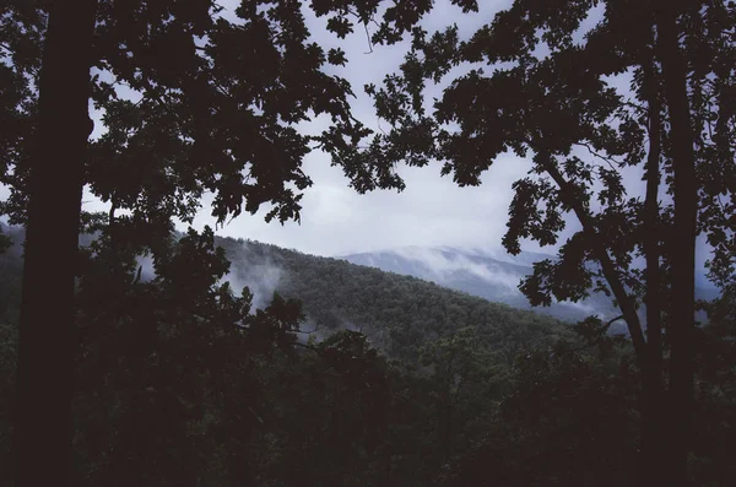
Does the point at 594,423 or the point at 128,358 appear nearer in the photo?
the point at 128,358

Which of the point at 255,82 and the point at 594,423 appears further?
the point at 594,423

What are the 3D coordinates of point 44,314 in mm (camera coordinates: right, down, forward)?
(-2383, 525, 2895)

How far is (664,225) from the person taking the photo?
669 cm

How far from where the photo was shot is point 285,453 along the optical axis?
1287 inches

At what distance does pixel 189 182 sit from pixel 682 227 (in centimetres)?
654

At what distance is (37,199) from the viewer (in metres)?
2.99

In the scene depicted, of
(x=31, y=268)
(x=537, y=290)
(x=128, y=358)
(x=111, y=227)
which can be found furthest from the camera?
(x=537, y=290)

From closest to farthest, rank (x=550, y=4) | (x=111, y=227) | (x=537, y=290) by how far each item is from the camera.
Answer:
1. (x=111, y=227)
2. (x=550, y=4)
3. (x=537, y=290)

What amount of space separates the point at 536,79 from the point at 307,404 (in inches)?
1149

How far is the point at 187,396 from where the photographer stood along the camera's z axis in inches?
147

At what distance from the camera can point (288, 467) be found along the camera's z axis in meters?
31.5

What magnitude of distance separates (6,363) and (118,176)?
24.2 meters

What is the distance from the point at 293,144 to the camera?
400cm

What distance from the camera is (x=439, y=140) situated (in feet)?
27.1

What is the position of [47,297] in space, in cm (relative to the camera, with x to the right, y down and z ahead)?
(-237, 40, 290)

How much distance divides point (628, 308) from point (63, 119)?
8.90 metres

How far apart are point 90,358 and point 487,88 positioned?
280 inches

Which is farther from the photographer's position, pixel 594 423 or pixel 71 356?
pixel 594 423

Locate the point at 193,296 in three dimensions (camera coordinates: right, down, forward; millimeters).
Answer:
(-1725, 520, 3873)

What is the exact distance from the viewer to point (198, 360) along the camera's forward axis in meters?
3.94

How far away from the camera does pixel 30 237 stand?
295cm

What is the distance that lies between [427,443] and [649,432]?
32.9 metres
